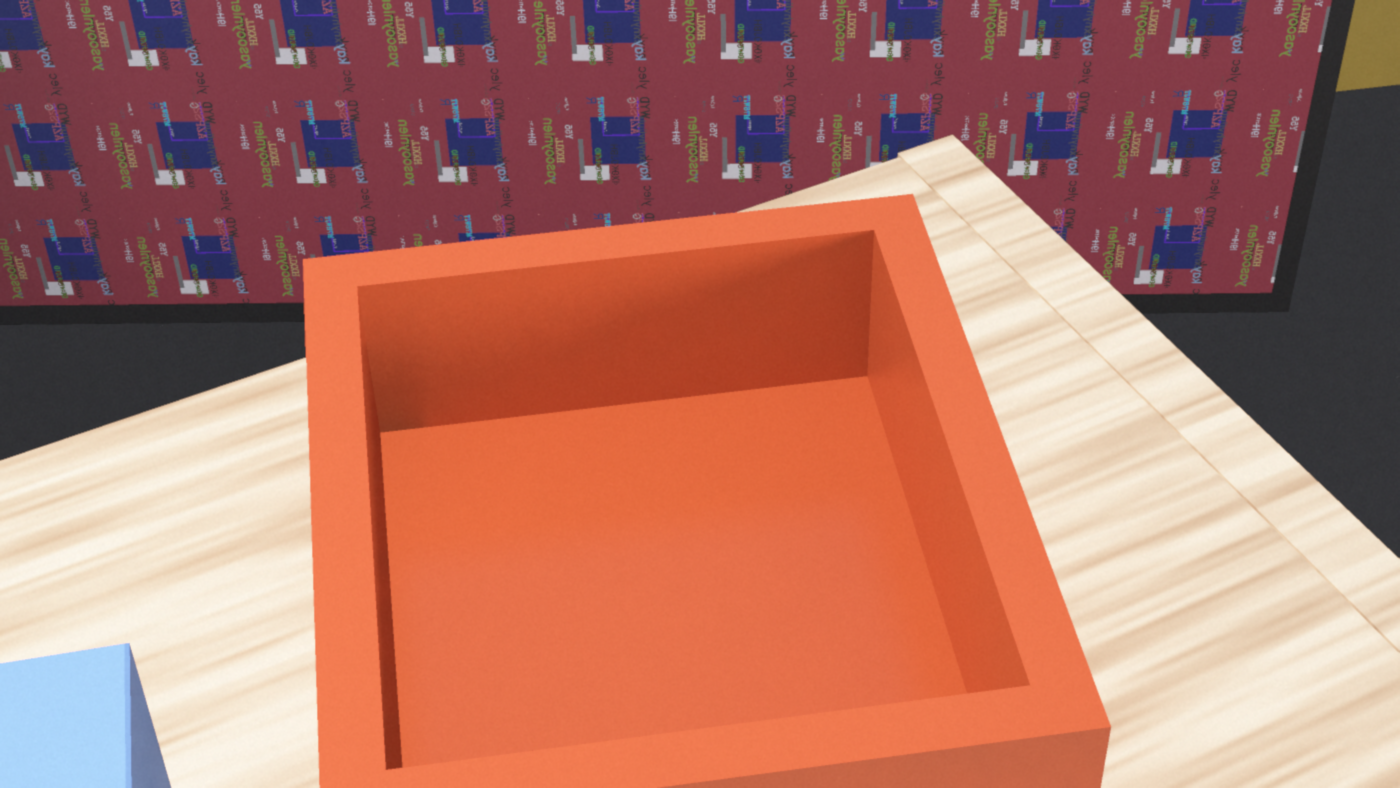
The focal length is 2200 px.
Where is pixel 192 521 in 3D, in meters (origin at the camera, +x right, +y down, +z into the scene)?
(-0.069, 0.017, 0.297)

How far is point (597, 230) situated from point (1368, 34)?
143.2 centimetres

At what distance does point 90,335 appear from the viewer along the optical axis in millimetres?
1119

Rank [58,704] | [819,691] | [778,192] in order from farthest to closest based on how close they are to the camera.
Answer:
[778,192]
[819,691]
[58,704]

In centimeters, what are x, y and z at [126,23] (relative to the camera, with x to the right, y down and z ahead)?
(-21.7, -14.0, 82.9)

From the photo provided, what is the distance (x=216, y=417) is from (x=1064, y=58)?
0.580 m

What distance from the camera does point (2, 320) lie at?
93.0cm

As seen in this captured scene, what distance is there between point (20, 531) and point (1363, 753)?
176mm

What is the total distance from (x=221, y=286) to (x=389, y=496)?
0.642 meters

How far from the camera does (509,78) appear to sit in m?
0.845

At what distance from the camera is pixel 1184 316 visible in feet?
3.658

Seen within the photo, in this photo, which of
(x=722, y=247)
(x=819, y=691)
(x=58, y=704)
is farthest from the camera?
(x=722, y=247)

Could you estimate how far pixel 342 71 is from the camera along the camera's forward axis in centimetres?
84.3

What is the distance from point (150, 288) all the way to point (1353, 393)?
0.571 meters

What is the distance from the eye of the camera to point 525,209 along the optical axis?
888mm

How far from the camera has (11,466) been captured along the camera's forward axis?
1.004 feet

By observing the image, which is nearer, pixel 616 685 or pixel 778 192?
pixel 616 685

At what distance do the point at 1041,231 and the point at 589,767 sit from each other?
0.472 ft

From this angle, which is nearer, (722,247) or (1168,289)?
(722,247)

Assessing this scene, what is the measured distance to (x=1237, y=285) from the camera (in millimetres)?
913

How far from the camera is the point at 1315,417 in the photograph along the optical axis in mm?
1058

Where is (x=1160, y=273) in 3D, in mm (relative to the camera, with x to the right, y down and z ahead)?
(191, -50, 909)
